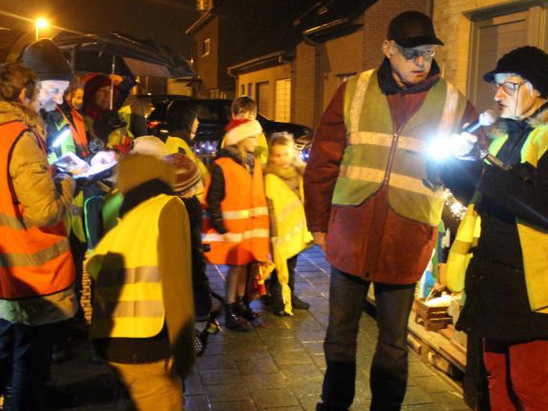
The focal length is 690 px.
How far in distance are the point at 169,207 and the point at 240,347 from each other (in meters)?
2.95

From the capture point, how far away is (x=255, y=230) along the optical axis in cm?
639

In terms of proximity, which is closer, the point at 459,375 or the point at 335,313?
the point at 335,313

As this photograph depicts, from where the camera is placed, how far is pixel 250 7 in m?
41.9

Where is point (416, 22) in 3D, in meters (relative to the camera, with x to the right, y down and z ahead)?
(0.76, -0.99, 3.86)

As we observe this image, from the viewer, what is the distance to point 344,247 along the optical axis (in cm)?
408

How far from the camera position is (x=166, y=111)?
48.8ft

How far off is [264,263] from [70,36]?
13.2 feet

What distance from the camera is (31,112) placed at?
145 inches

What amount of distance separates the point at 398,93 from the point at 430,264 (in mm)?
2194

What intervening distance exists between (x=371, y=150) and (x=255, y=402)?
1936 millimetres

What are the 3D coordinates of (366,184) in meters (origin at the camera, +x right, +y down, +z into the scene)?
(0.52, -0.12, 3.99)

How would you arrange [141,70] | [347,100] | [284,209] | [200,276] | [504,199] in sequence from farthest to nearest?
[141,70], [284,209], [200,276], [347,100], [504,199]

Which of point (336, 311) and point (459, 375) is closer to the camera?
point (336, 311)

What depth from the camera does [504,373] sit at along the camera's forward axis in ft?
12.3

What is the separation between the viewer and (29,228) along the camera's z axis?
354 centimetres

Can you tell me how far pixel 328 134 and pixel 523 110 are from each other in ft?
3.51

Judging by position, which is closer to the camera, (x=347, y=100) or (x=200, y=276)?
(x=347, y=100)

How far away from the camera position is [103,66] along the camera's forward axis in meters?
9.36

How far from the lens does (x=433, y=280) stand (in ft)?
18.8

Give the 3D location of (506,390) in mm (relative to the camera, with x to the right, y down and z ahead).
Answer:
(1239, 991, 3778)

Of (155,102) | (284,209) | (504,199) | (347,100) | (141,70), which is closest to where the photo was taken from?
(504,199)

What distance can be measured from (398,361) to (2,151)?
8.27ft
